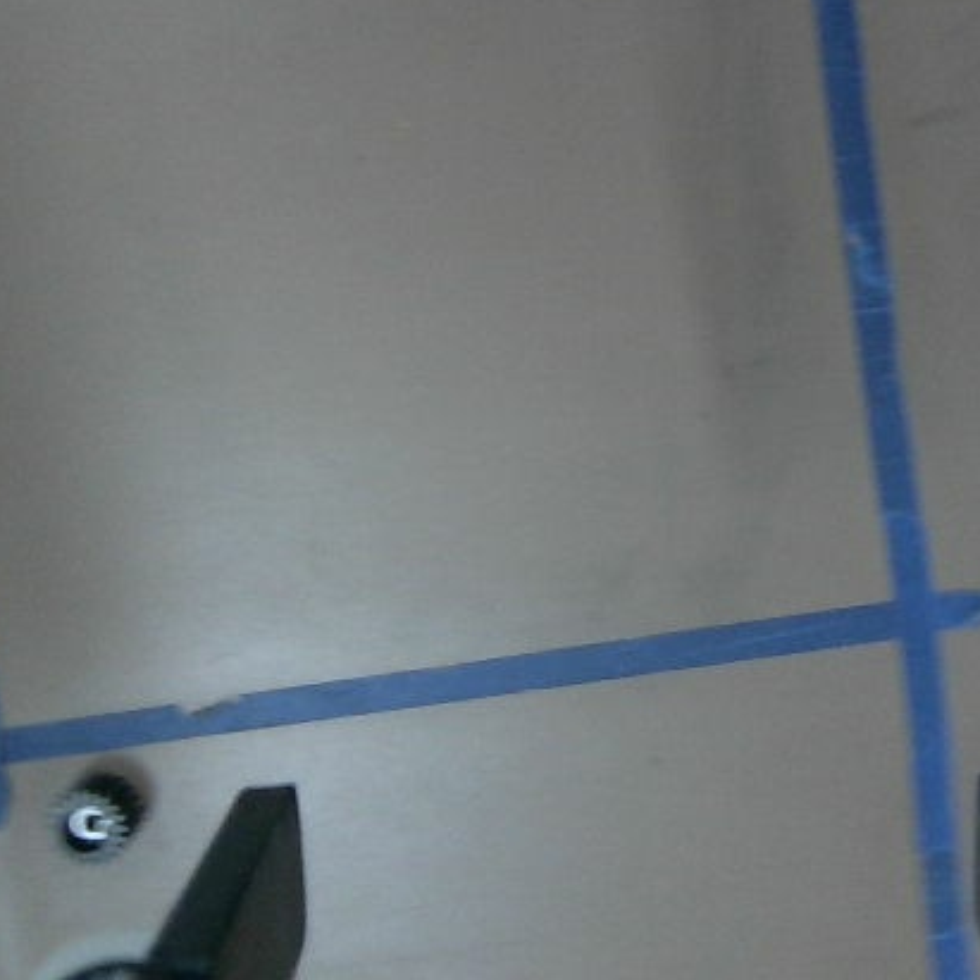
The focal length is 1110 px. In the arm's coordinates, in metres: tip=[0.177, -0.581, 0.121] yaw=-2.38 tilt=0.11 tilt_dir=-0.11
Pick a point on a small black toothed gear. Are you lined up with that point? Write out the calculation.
Small black toothed gear: pixel (101, 811)
Going straight down, the gripper lands at: (630, 618)
Gap right in the image ≈ -0.142 m
Gap up in the image ≈ -0.052 m
Image right, in the arm's axes = (cos(yaw), sin(yaw)) = (cos(-2.38), sin(-2.38)) = (-0.724, -0.690)
Image up, in the arm's axes = (-sin(yaw), cos(yaw)) = (0.690, -0.724)
Move = gap right × image right + gap up × image up = -0.142 × (-0.724, -0.690) + (-0.052) × (0.690, -0.724) = (0.067, 0.136) m
Target = tip + move = (0.177, -0.581) + (0.067, 0.136) = (0.244, -0.445) m
Distance to move = √(0.067² + 0.136²) = 0.152 m
Lined up (within 0.02 m)? 0.152 ≥ 0.02, so no
